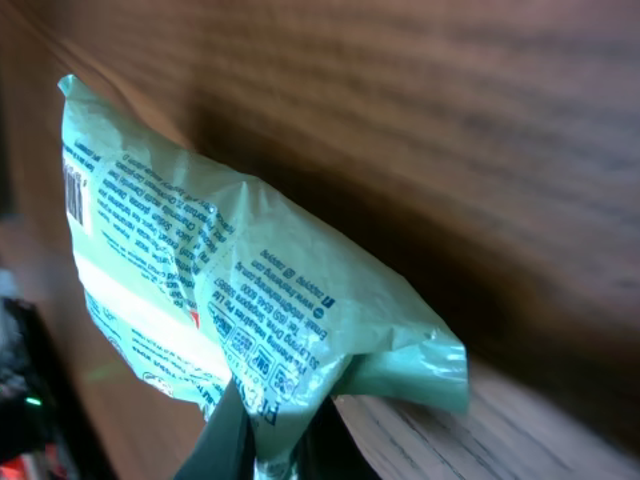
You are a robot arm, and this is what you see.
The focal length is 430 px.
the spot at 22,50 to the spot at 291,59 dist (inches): 11
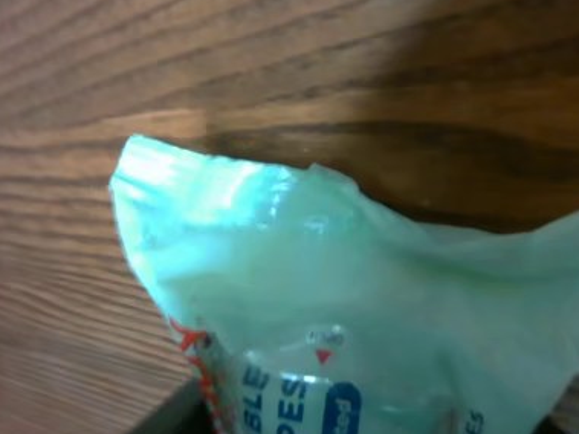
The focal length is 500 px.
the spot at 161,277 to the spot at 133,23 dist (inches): 2
